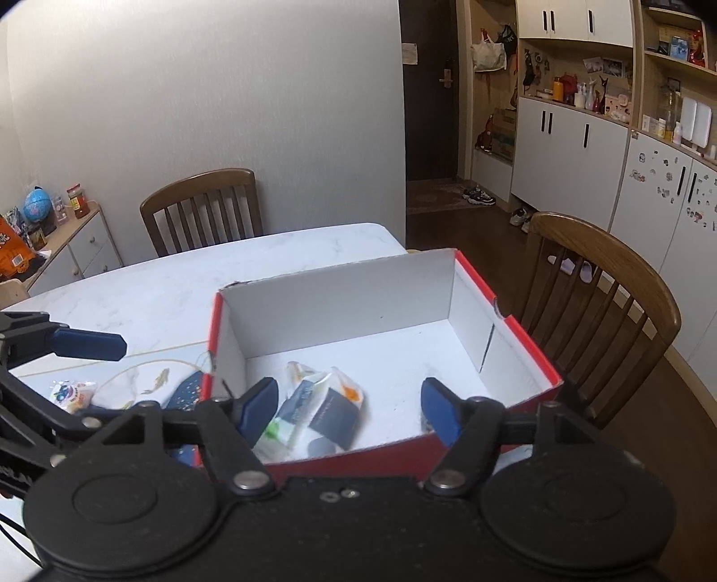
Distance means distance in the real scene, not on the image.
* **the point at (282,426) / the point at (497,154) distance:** 2820 millimetres
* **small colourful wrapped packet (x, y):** (72,396)
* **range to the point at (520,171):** 2129 millimetres
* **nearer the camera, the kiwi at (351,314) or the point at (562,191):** No kiwi in this image
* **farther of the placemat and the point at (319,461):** The placemat
